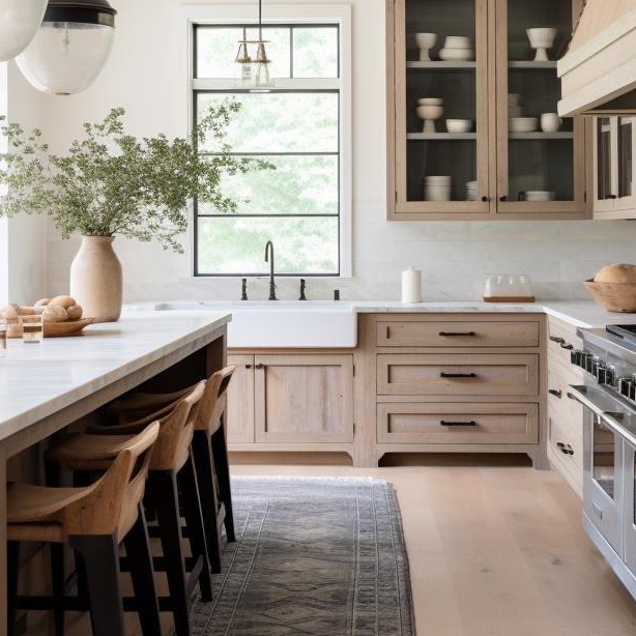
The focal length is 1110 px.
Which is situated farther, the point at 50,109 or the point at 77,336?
the point at 50,109

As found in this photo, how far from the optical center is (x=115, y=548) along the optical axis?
2408mm

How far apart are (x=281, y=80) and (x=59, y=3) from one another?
117 inches

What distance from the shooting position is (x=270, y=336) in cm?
583

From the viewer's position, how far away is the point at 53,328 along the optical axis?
3.68m

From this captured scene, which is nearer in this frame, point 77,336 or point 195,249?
point 77,336

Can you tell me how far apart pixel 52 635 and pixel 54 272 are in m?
3.61

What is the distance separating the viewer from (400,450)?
5914mm

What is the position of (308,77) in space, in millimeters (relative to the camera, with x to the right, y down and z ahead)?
(-58, -1419, 6499)

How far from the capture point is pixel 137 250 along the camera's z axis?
654cm

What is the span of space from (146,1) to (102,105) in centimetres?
66

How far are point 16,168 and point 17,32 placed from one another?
127 inches

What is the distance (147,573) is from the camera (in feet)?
8.90

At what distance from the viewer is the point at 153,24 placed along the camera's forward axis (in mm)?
6415

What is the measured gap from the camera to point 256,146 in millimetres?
6567

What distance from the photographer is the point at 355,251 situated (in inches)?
256

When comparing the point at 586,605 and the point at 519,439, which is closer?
the point at 586,605

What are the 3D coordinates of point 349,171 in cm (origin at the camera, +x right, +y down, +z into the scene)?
(18, -85, 644)

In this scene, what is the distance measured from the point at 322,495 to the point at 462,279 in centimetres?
183

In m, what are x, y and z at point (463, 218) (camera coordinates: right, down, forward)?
(0.80, -0.55, 6.11)

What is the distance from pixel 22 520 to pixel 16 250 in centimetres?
393
